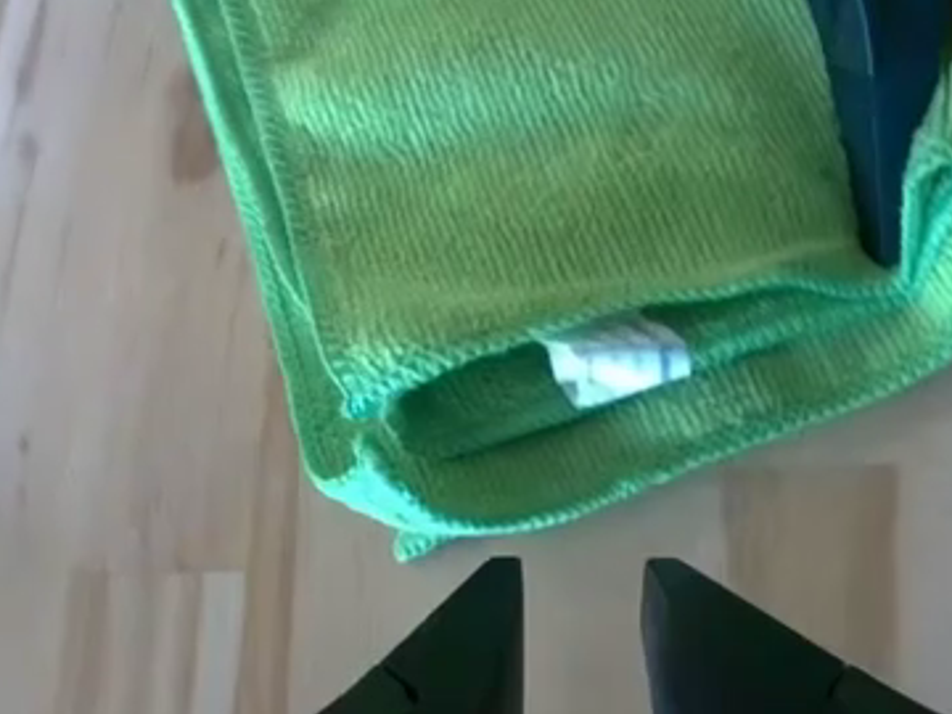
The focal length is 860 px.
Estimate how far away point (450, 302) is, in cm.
13.9
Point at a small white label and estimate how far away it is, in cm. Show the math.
Pixel: (620, 355)
Edges: (555, 378), (678, 337)
Span in the image = sqrt((678 - 555)**2 + (378 - 337)**2) = 130 px
Physical span ~ 2.1 cm
Depth = focal length * physical span / span in the image = 860 * 2.1 / 130 = 13.9 cm
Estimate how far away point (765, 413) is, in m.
0.148
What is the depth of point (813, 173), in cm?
14.5
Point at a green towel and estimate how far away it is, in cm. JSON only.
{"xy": [538, 157], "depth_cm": 14.9}
